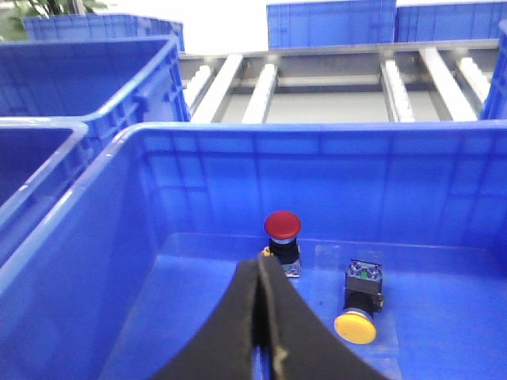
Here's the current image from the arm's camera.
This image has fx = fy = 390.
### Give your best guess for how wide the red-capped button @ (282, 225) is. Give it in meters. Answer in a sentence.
A grasp on the red-capped button @ (282, 225) requires a jaw opening of about 0.036 meters.

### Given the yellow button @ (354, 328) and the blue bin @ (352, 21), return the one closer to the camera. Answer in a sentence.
From the camera's viewpoint, the closer of the yellow button @ (354, 328) and the blue bin @ (352, 21) is the yellow button.

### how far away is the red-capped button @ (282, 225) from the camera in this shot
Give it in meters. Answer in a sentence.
In this image, the depth of the red-capped button @ (282, 225) is roughly 0.391 meters.

